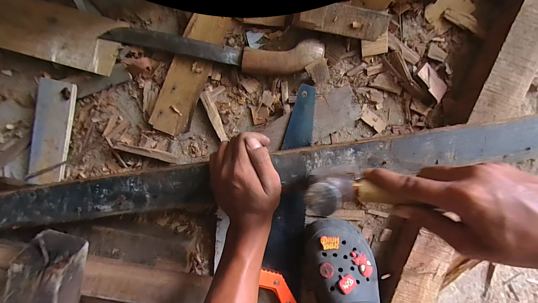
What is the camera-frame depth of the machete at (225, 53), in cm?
38.4
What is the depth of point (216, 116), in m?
0.396
